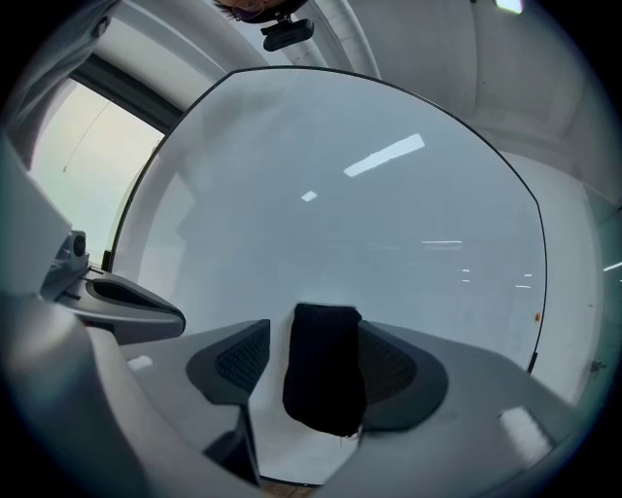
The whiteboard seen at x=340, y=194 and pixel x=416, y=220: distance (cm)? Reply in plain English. From the whiteboard seen at x=340, y=194 to pixel x=416, y=220 it is 10.6 cm.
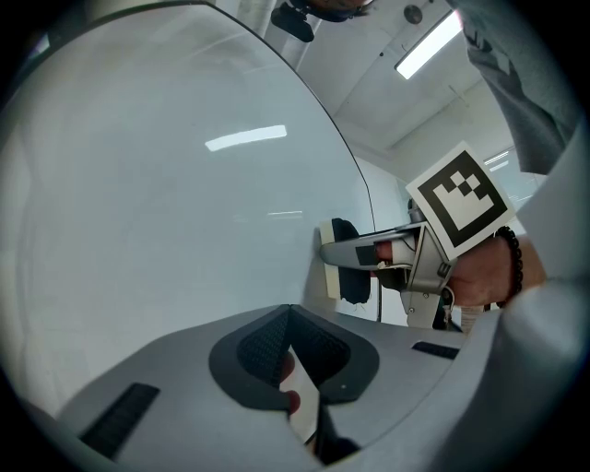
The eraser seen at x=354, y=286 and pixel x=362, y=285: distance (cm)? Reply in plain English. From the eraser seen at x=354, y=286 to pixel x=362, y=285 it is 1.5 cm.
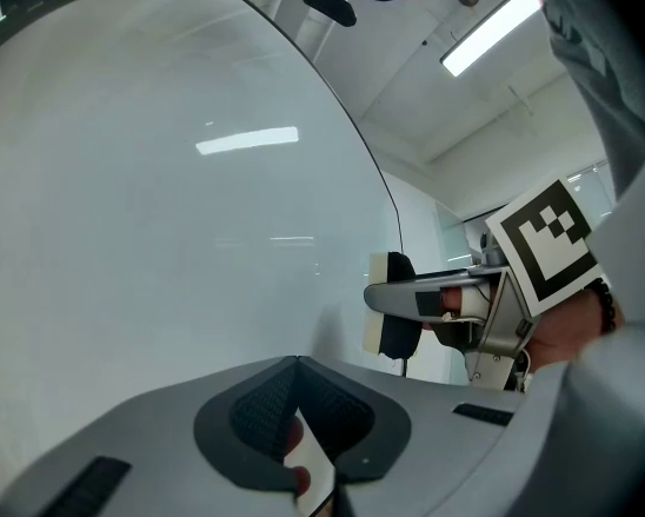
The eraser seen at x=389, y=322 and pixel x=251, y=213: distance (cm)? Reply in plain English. From the eraser seen at x=389, y=322 to pixel x=251, y=213 it is 15.6 cm.
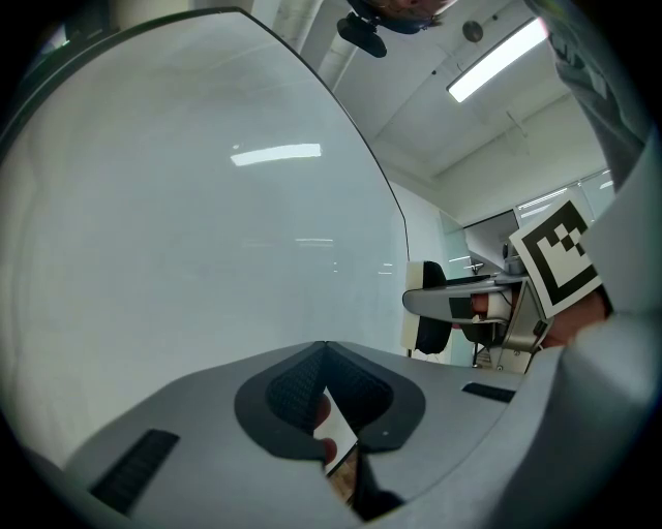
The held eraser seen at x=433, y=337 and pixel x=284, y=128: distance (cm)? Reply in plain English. From the held eraser seen at x=433, y=337 to pixel x=284, y=128 it is 31.9 cm.
